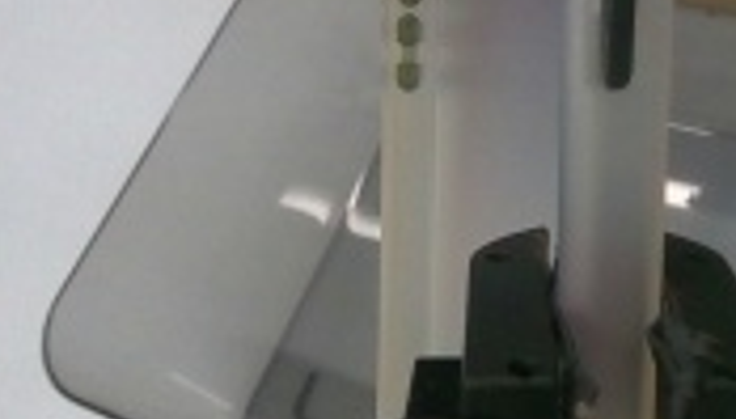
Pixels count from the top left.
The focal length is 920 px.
How far into the scene is the spot at pixel 611,311, counting from the camera? No need to be exact. Tell me briefly. Its depth is about 9 cm.
For this image, determine the depth of the spot at pixel 230,171. No need to be exact. Tell me briefly. 29 cm.
Estimate how far from the lens the spot at pixel 700,319 is. No need to be exact. Tell me briefly. Roughly 8 cm.
Of the two, the spot at pixel 238,61 and the spot at pixel 670,416, which one is farther back? Tell me briefly. The spot at pixel 238,61 sits farther back.
I need the actual distance from the spot at pixel 683,167 to the spot at pixel 234,192, not the on-screen one. No need to be exact. Tell me briefly. About 15 cm apart.
Is the spot at pixel 234,192 more than 70 cm from where the picture was taken? No
